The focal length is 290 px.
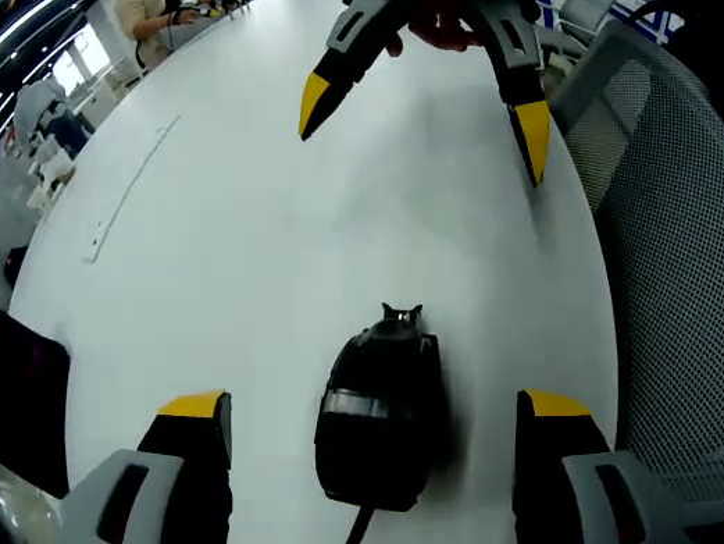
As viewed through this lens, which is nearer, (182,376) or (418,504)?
(418,504)

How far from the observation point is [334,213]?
24.4 cm

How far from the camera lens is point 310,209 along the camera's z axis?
0.25 metres

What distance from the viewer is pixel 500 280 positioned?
196 mm

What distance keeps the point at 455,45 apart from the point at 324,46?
14.84 inches

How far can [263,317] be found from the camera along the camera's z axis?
21.4 centimetres

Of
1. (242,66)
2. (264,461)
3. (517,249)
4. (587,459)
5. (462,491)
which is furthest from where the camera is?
(242,66)

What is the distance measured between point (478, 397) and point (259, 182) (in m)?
0.27

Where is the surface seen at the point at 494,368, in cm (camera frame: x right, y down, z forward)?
(8.5, 6.4, 17.2)

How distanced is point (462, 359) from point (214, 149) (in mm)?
369

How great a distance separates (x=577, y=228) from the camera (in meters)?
0.20

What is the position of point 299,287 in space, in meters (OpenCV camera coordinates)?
(-0.048, 0.012, 0.220)

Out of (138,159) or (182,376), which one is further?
(138,159)

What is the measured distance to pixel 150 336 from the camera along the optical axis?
0.737 feet

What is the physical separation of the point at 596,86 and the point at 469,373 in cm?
32.6

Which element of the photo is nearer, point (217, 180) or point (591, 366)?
point (591, 366)

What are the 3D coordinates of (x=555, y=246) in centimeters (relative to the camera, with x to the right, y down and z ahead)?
(15.3, -1.9, 19.7)

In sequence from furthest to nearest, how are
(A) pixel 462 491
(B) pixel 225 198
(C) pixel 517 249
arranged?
(B) pixel 225 198 → (C) pixel 517 249 → (A) pixel 462 491

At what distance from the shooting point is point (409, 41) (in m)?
0.39

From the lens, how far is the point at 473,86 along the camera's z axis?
0.987 feet

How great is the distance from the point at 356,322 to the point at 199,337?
0.14 m

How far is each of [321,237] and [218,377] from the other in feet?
0.46

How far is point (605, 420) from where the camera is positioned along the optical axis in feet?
0.45
